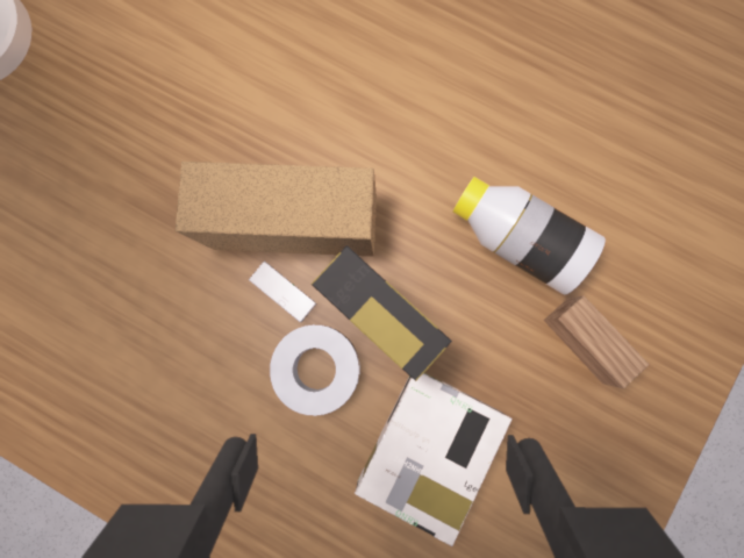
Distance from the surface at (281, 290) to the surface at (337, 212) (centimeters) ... 9.3 centimeters
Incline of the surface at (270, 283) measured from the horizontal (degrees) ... 0 degrees
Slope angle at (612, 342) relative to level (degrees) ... 0 degrees
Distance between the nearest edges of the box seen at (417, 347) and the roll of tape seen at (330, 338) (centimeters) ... 1.4 centimeters
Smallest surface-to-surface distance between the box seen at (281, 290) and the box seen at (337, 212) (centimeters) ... 0.8 centimeters
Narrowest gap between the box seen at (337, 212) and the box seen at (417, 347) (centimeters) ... 1.1 centimeters
